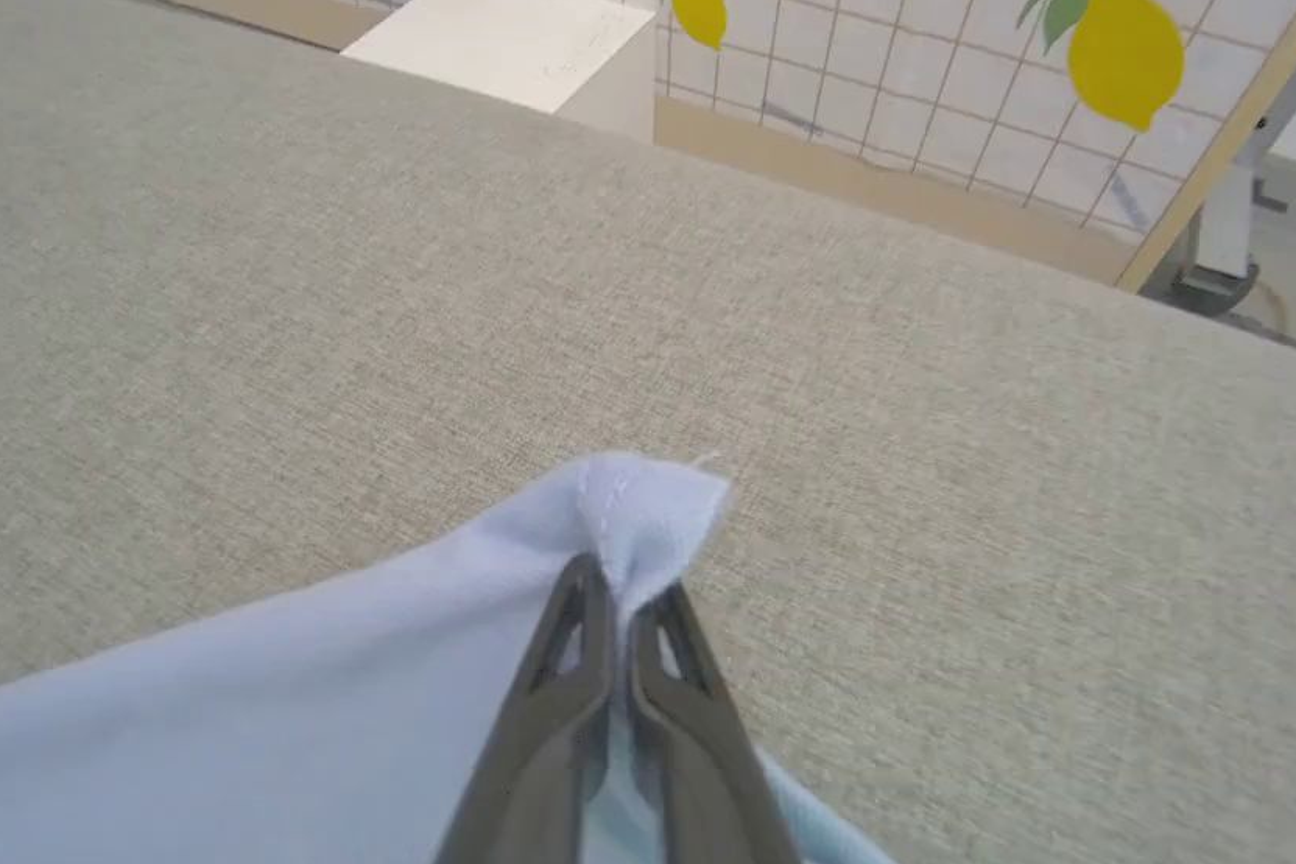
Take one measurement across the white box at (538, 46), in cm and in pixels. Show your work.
True size: about 25.0 cm
Edge pixels: (402, 7), (653, 79)
Size in pixels = sqrt((653 - 402)^2 + (79 - 7)^2) = 261 px
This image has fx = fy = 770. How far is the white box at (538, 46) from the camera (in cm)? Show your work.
Distance = focal length * true size / size in pixels = 770 * 25.0 / 261 = 73.8 cm
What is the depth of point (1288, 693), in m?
0.142
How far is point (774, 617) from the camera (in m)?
0.149
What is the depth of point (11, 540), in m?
0.159
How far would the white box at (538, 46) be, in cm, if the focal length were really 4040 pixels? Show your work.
Distance = focal length * true size / size in pixels = 4040 * 25.0 / 261 = 387.0 cm
